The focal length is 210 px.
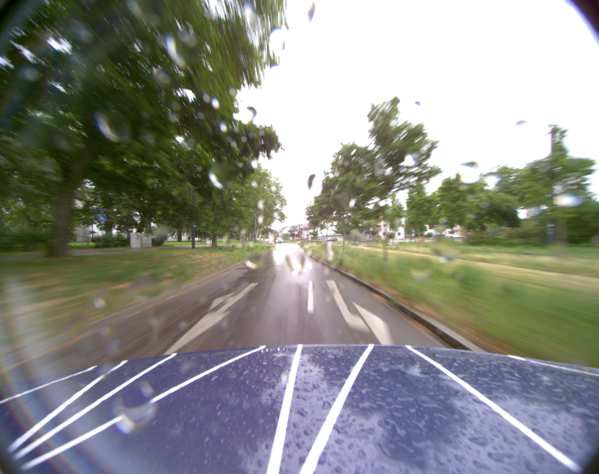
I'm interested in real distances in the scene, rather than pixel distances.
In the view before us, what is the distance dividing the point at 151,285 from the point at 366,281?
279 inches

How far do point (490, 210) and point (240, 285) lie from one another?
1337 inches

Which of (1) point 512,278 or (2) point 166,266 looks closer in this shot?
(1) point 512,278

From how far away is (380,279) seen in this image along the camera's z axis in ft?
21.7

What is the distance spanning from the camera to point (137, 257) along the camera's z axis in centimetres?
1119

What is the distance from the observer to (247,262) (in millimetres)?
14451

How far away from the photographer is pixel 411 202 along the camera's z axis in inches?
876

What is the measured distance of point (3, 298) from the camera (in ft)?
15.1

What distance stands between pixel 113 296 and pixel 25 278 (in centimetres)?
274

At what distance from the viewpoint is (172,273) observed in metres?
8.57

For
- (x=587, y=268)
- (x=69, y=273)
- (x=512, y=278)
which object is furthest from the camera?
(x=587, y=268)

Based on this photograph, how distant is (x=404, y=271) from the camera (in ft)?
22.0

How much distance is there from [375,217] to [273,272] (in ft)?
17.6

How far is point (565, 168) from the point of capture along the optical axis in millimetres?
10075

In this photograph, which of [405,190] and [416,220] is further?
[416,220]

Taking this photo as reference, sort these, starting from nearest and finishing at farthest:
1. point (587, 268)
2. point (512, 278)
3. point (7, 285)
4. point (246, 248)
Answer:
point (7, 285)
point (512, 278)
point (587, 268)
point (246, 248)

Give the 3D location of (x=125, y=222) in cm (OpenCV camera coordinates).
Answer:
(-1885, -175, 2262)

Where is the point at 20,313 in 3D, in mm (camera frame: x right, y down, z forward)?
(-5559, 1460, 4176)

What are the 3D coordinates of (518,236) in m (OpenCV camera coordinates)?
(24.93, -0.29, 24.10)

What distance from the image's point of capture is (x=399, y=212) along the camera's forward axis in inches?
1044

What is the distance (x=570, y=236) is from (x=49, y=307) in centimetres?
3267

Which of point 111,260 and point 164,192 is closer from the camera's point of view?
point 111,260

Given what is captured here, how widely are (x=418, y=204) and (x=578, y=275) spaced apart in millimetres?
14018
